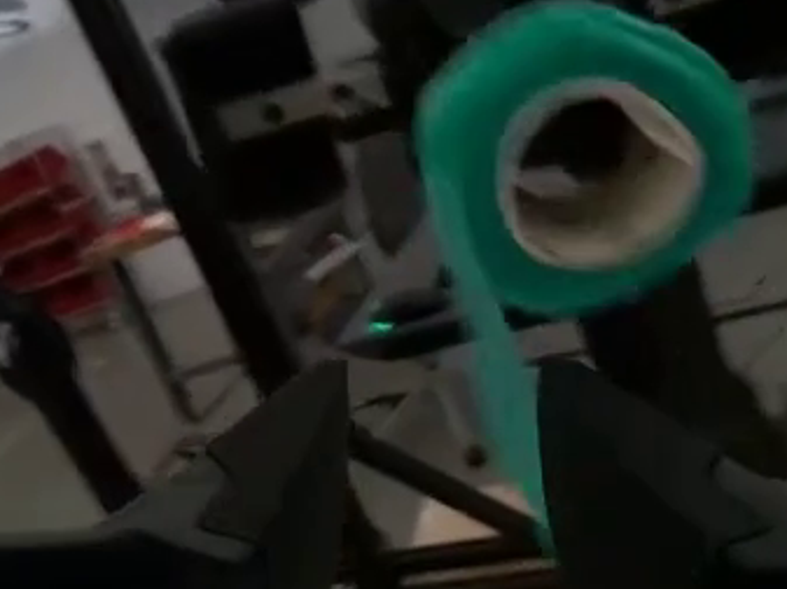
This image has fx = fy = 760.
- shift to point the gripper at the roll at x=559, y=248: Right 0.023 meters, up 0.013 meters
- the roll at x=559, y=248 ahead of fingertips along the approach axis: 0.024 meters
